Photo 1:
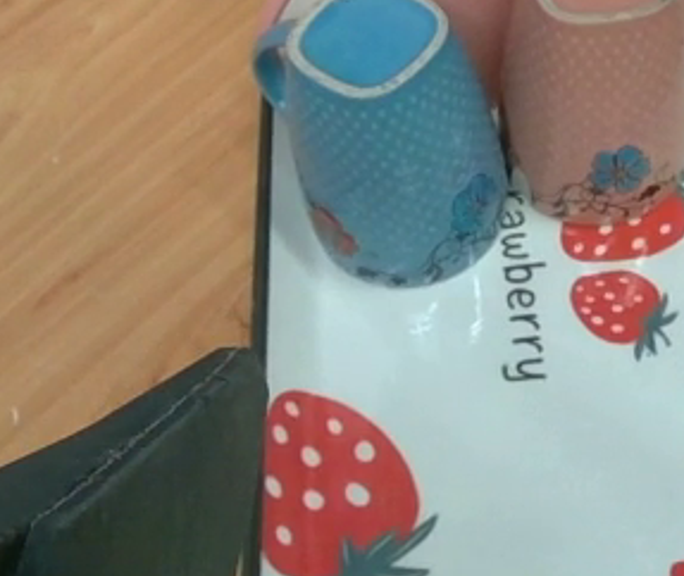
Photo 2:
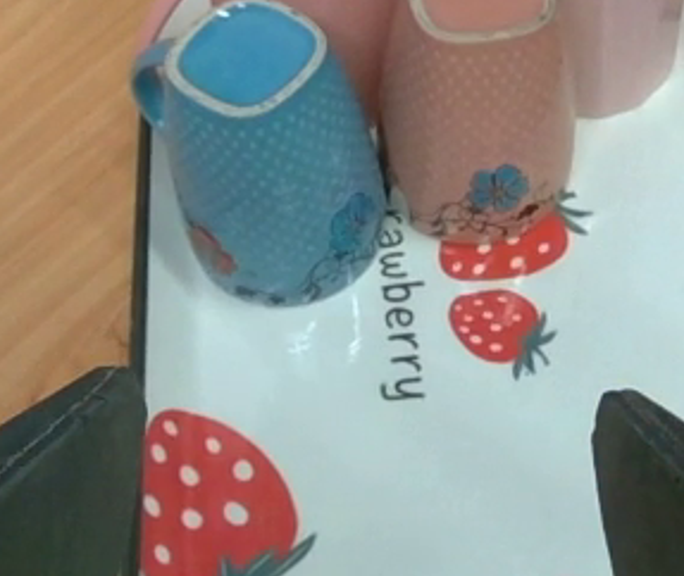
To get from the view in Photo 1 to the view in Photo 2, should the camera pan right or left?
right
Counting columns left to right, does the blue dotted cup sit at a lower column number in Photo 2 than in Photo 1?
yes
